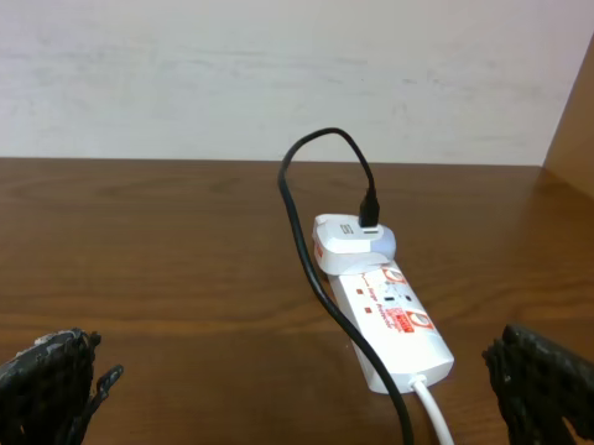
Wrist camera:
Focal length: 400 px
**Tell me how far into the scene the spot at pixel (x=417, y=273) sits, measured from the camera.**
41.5 centimeters

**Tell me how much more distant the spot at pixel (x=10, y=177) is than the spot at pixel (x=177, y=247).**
10.6 centimeters

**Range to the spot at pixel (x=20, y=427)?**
7.0 centimeters

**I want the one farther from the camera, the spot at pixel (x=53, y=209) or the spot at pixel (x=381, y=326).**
the spot at pixel (x=53, y=209)

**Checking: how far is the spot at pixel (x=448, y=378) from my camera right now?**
30.4 centimeters

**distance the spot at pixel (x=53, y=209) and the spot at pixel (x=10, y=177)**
12.4 centimeters

